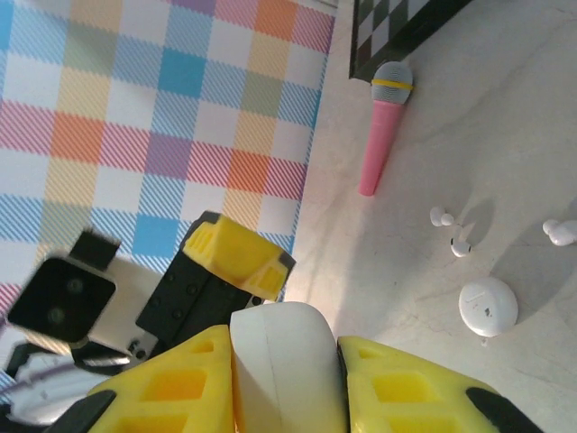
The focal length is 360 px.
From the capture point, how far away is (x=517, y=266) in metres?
0.290

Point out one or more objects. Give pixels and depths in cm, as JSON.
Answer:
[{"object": "white charging case", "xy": [287, 360], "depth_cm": 7.7}]

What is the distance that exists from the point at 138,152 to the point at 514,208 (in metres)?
0.674

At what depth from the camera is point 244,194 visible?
0.809 m

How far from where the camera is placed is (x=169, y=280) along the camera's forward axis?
20.9cm

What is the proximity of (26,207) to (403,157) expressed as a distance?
2.293ft

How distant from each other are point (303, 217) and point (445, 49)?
42.7 centimetres

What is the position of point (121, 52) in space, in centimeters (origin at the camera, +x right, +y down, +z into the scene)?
(-32.7, -33.1, 70.4)

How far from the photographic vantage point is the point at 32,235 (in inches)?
27.35

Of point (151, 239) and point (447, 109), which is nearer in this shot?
point (447, 109)

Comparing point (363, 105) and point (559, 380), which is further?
point (363, 105)

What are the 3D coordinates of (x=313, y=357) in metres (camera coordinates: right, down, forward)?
(0.006, 0.031, 0.078)

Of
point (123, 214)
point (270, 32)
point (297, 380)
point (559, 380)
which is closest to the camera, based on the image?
point (297, 380)

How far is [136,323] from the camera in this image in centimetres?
20.4

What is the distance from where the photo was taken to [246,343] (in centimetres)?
8.0

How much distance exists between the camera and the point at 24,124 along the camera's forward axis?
0.669 meters

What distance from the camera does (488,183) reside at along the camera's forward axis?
329 mm

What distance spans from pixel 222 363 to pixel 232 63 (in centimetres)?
79.4
